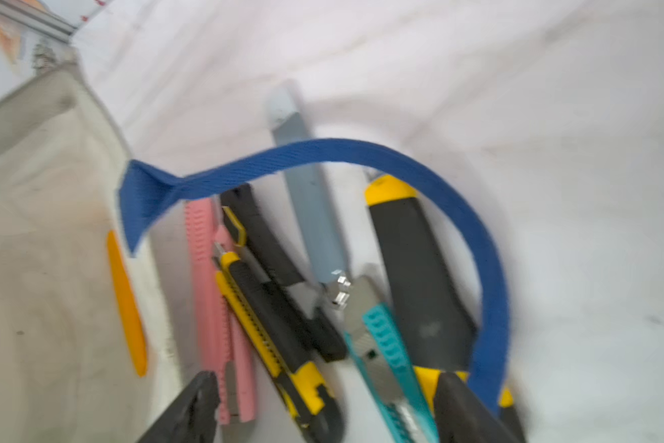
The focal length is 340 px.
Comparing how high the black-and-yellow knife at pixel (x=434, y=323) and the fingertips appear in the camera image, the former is higher.
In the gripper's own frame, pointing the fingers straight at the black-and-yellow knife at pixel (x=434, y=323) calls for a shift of 5.5 centimetres right and 4.1 centimetres down.
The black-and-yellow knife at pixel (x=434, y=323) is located 9.5 centimetres from the end effector's fingertips.
